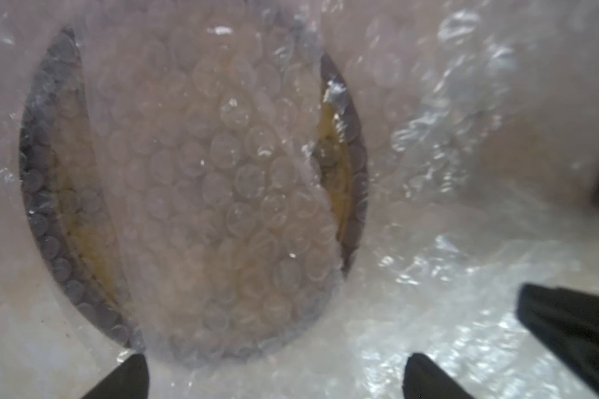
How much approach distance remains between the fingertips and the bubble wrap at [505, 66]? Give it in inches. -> 2.1 in
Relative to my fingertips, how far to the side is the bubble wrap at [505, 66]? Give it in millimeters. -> Right: 86 mm
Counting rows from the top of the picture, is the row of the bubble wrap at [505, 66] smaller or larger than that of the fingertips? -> Smaller
